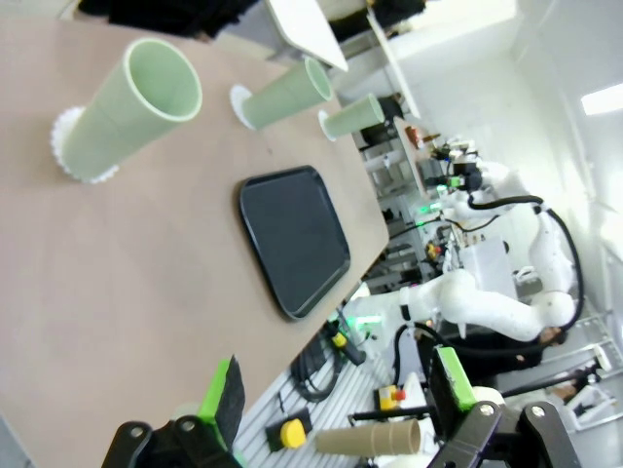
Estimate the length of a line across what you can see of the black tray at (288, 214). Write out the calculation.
Real size ~ 26.1 cm
Edges: (272, 173), (320, 298)
Size in pixels = sqrt((320 - 272)**2 + (298 - 173)**2) = 134 px
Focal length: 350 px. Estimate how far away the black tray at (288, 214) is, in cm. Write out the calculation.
Distance from the camera = focal length * real size / size in pixels = 350 * 26.1 / 134 = 68.2 cm
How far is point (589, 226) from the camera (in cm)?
341.4
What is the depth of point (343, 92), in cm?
375.1
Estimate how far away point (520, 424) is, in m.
0.086
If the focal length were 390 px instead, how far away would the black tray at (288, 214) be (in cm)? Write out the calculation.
Distance from the camera = focal length * real size / size in pixels = 390 * 26.1 / 134 = 76.0 cm
